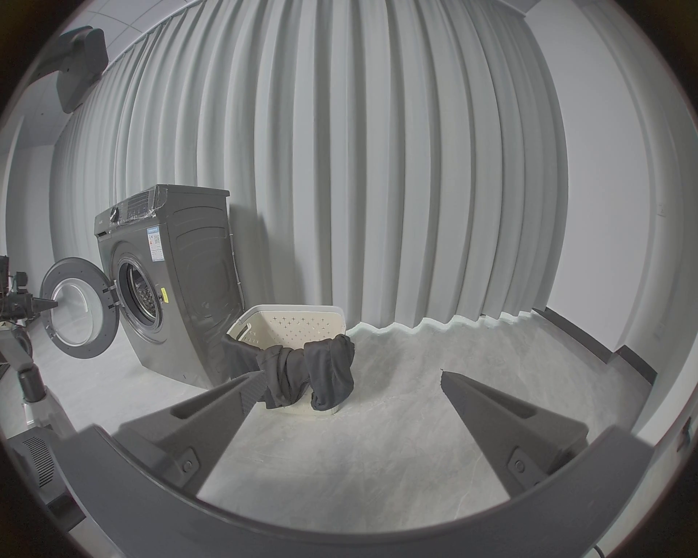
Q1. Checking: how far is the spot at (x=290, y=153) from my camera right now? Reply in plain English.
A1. 35.1 inches or so.

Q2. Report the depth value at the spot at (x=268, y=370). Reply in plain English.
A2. It's roughly 18.2 inches from the lens.

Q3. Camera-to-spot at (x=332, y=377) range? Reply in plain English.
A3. Roughly 19.2 inches.

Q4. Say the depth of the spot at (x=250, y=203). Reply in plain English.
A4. Its depth is about 37.6 inches.

